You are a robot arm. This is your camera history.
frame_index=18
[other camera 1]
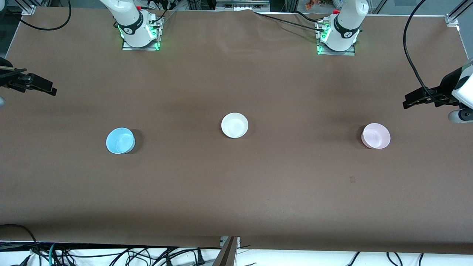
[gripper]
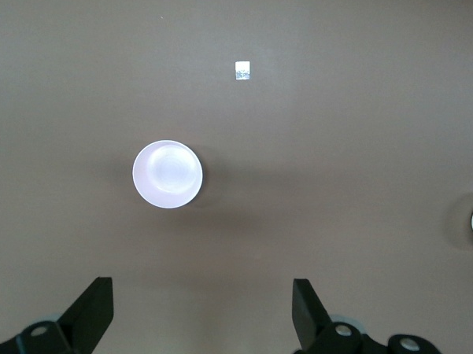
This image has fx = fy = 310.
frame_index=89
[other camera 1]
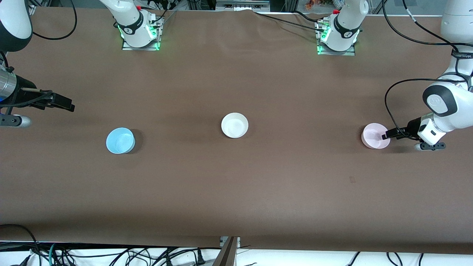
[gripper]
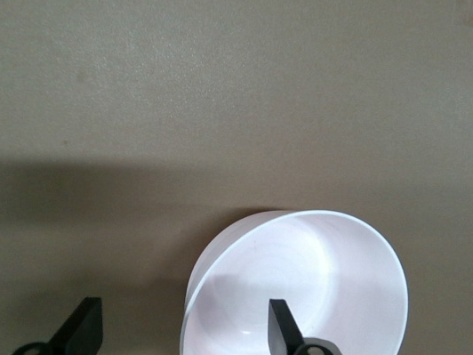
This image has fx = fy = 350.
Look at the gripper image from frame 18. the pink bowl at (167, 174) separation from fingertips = 16.6 inches
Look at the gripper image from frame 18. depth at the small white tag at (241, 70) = 21.0 inches
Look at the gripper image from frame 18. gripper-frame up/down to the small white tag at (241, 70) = 7.9 inches up
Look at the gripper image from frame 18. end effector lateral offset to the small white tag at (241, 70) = 1.6 inches to the right
